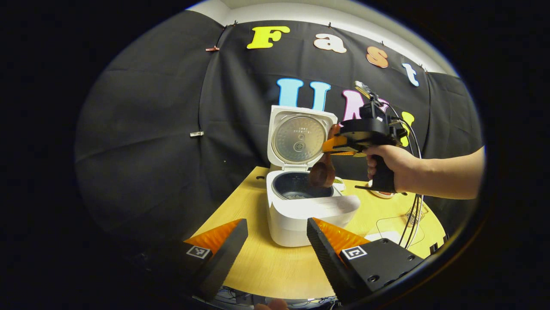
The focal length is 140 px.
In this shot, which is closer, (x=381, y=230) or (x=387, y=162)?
(x=387, y=162)

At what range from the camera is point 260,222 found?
42.1 cm

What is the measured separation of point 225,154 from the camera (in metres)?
0.907

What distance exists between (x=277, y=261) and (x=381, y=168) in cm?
35.1

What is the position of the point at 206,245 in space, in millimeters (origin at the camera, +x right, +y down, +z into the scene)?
(-55, 77, 78)

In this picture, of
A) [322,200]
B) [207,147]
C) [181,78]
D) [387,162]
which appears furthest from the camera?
[207,147]

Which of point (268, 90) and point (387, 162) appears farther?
point (268, 90)

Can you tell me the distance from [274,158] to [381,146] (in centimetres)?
37.5

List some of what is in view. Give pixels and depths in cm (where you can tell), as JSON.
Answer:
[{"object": "white rice cooker", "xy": [301, 215], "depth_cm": 25.8}, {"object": "pale wooden bench", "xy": [266, 266]}]

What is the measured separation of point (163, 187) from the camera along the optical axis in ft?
1.931

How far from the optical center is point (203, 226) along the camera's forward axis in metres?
0.348

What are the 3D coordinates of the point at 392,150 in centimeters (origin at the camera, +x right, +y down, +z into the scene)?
(18.6, -1.5, 16.3)

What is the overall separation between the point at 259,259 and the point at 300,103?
0.858 metres

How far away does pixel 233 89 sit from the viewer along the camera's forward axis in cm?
75.0

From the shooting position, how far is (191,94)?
652 mm

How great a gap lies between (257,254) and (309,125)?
485 millimetres

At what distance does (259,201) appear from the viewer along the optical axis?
0.548 meters

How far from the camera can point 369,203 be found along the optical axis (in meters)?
0.561
